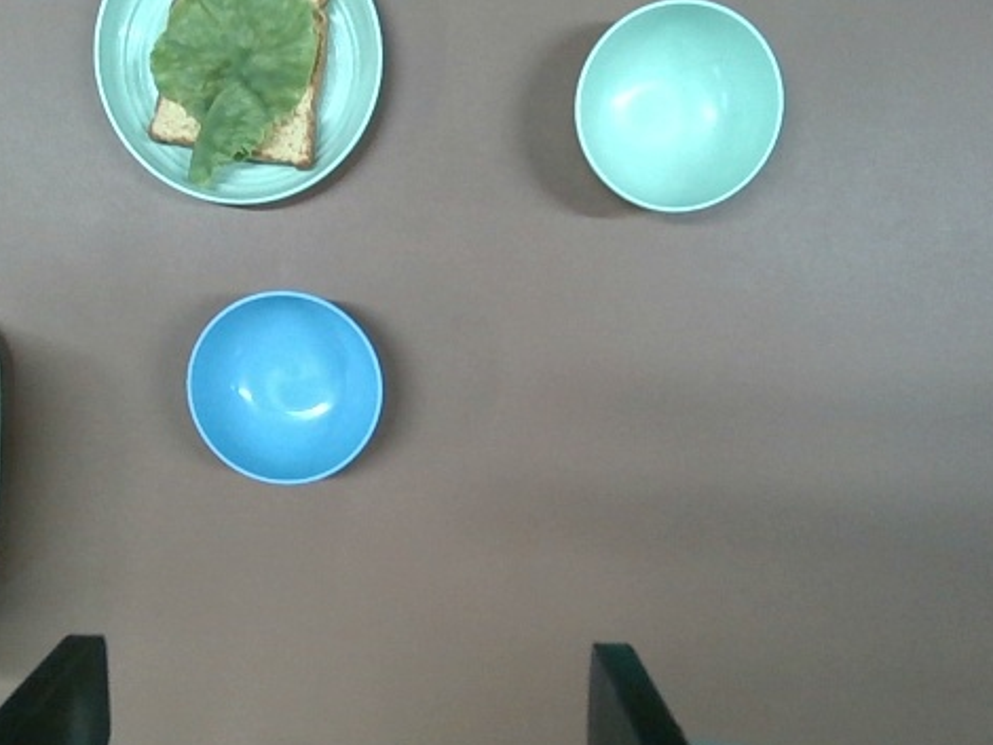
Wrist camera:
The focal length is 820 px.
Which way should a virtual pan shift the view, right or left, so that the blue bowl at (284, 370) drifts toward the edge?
Right.
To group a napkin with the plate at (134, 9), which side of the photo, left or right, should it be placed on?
Left.
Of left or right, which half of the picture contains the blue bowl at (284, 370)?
Left.
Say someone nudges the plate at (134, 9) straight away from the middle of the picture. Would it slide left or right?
Left.
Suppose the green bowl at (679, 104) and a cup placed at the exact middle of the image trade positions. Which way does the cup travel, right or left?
Right.
